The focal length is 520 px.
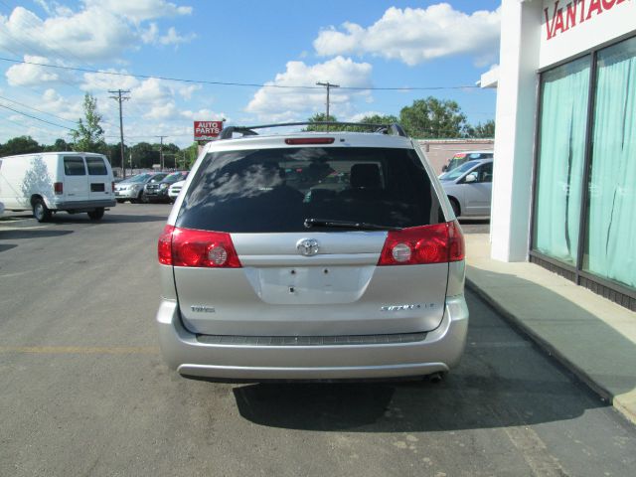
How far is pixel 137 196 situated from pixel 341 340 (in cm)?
2483

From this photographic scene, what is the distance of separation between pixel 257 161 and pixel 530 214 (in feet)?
20.6

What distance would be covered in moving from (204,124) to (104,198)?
25825 mm

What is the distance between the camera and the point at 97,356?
471 centimetres

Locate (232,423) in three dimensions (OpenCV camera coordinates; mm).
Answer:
(-570, 1229, 3453)

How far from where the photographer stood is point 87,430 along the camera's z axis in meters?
3.37

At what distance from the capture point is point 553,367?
14.4ft

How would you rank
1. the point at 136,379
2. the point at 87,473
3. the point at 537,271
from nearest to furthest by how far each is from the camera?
the point at 87,473 < the point at 136,379 < the point at 537,271

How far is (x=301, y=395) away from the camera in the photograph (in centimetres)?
385

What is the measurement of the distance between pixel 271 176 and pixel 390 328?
121 centimetres

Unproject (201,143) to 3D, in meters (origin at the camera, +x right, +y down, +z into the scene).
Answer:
(-10.31, -8.38, 45.97)

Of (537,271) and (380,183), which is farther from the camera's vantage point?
(537,271)

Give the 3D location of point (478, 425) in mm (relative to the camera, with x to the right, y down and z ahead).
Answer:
(1044, 1219, 3389)

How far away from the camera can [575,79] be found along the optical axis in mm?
7082

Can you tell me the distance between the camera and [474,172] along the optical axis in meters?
14.2

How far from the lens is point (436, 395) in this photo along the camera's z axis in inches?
151

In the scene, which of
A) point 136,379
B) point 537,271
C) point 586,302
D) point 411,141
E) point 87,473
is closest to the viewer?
point 87,473

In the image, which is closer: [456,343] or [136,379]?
[456,343]

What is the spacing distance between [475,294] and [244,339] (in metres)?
4.38

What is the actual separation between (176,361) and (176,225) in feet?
2.73

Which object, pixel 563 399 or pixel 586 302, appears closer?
pixel 563 399

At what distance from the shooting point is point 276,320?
3088 mm

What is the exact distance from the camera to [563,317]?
216 inches
